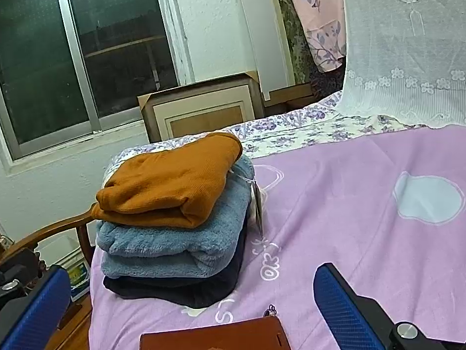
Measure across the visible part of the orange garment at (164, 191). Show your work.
Actual size ≈ 17.1 cm
Opposite edges: (92, 213), (226, 173)
Size in pixels = √((226 − 92)² + (213 − 173)²) = 140 px
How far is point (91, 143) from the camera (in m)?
1.58
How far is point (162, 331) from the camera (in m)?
0.32
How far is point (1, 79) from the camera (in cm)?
144.9
